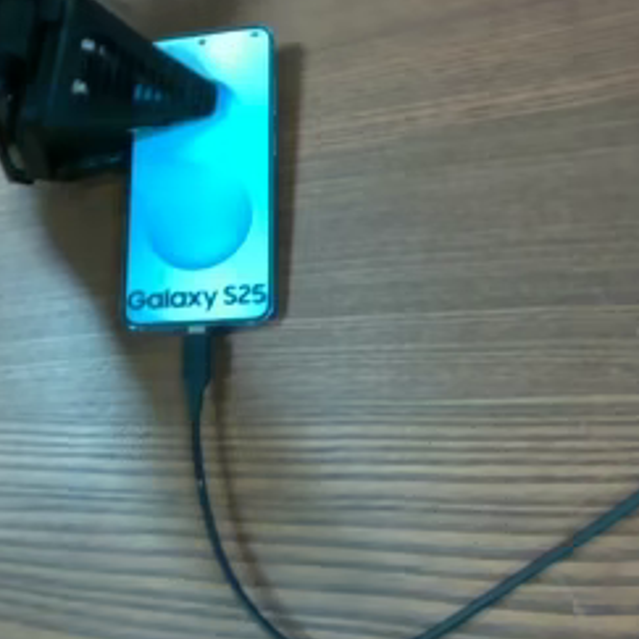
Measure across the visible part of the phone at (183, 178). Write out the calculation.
True size ≈ 6.8 cm
Edge pixels: (132, 178), (272, 178)
Size in pixels = 272 - 132 = 140 px
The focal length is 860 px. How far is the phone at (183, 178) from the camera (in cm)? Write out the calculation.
Depth = focal length × true size / size in pixels = 860 × 6.8 / 140 = 41.8 cm
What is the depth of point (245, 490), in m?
0.357
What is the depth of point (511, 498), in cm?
30.7
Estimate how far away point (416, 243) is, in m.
0.352
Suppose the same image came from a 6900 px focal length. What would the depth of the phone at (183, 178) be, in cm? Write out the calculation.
Depth = focal length × true size / size in pixels = 6900 × 6.8 / 140 = 335.1 cm
